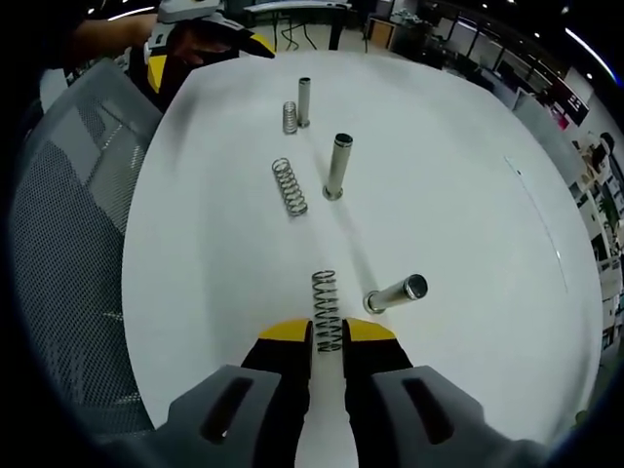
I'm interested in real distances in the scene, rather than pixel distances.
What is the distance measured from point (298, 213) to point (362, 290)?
74 millimetres

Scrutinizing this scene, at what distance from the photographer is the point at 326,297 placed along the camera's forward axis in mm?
131

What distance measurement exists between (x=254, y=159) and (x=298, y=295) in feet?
0.432

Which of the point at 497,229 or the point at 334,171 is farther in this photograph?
the point at 497,229

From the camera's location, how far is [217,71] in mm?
310

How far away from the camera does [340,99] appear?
25.2 cm

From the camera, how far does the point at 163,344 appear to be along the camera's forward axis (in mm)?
101

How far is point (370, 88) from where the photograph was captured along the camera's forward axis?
28.8 centimetres

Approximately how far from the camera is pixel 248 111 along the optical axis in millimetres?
223

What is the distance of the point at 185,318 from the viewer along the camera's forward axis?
11.3 centimetres

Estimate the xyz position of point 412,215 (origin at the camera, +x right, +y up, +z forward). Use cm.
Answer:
(8.2, 1.4, 16.8)

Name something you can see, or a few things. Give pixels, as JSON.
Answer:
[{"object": "grey mesh chair", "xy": [69, 243]}]

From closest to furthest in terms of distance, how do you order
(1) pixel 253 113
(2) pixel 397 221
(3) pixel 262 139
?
(2) pixel 397 221, (3) pixel 262 139, (1) pixel 253 113

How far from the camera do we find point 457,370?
0.352 ft

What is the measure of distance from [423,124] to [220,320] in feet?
1.107

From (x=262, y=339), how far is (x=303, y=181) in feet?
0.423

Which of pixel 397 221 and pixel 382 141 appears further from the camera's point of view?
pixel 382 141

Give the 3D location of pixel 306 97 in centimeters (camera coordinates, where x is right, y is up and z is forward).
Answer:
(-1.3, 13.6, 17.7)
